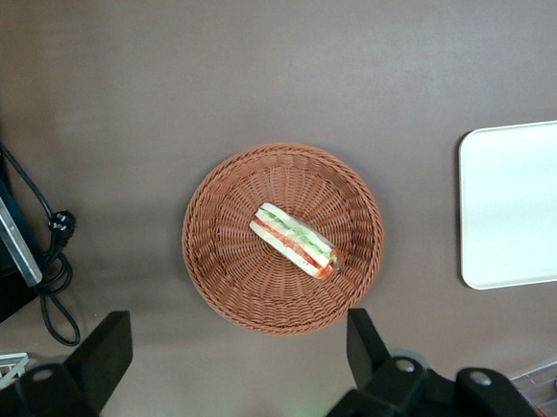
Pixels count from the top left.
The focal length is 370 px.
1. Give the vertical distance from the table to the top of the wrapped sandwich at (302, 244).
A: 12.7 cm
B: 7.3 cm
A: 12.7 cm
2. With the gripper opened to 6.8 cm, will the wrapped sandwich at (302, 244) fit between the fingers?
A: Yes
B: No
A: Yes
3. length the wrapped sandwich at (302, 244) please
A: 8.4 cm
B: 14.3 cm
B: 14.3 cm
